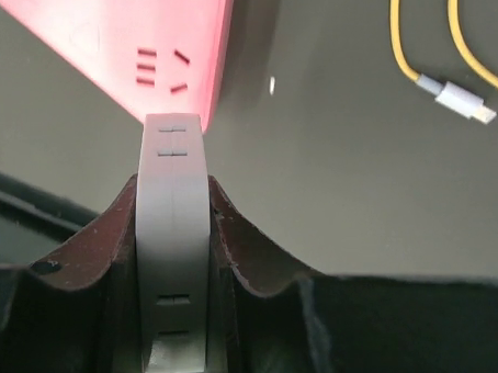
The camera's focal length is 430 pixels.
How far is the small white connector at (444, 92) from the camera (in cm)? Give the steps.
True span ~ 3.1 cm
Endpoints: (419, 79), (492, 118)
Apparent span = sqrt((492 - 419)**2 + (118 - 79)**2) = 83 px
Distance = focal length * true span / apparent span = 430 * 3.1 / 83 = 16.1 cm
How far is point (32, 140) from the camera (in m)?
0.268
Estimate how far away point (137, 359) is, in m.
0.111
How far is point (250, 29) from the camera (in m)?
0.187
